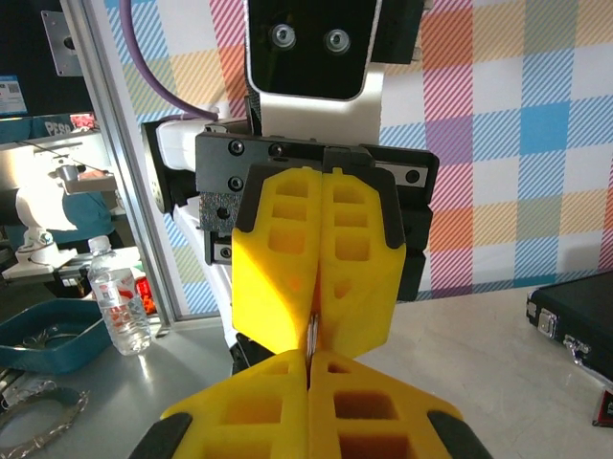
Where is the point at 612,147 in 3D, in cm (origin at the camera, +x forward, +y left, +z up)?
(70.3, -58.5, 15.7)

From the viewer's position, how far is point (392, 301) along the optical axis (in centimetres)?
10.9

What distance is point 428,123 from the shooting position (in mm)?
684

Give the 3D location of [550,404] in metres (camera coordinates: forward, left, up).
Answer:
(0.471, -0.314, -0.221)

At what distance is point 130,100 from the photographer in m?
0.680

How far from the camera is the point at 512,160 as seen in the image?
70.9cm

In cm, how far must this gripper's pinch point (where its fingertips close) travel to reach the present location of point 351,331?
1.5

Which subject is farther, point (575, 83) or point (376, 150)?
point (575, 83)

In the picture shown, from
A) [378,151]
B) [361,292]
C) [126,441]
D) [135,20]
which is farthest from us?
[135,20]

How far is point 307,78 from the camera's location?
137mm

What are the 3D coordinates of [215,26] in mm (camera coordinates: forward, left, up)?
(639, 149, 351)

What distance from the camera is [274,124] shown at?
174mm

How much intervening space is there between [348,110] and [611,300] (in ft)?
1.944

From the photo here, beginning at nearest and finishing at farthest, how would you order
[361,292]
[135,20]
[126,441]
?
[361,292], [126,441], [135,20]

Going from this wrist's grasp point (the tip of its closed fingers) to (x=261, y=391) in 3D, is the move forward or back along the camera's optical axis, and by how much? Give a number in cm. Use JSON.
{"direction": "back", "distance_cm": 2.1}

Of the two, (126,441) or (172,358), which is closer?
(126,441)

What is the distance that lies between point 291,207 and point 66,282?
4.232 ft

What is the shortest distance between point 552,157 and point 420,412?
2.650 ft

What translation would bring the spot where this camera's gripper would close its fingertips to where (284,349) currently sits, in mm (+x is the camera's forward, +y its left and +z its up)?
(4, 6, 4)

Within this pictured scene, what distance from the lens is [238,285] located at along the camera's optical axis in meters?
0.108

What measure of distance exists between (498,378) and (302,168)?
0.534 meters

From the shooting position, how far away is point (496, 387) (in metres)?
0.510

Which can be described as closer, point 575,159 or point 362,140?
point 362,140

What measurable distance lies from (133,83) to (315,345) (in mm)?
717

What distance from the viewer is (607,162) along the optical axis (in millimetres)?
712

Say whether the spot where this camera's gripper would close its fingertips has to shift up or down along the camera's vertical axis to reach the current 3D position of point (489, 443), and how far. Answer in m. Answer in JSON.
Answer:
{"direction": "down", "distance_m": 0.214}

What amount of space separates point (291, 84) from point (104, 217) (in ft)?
3.511
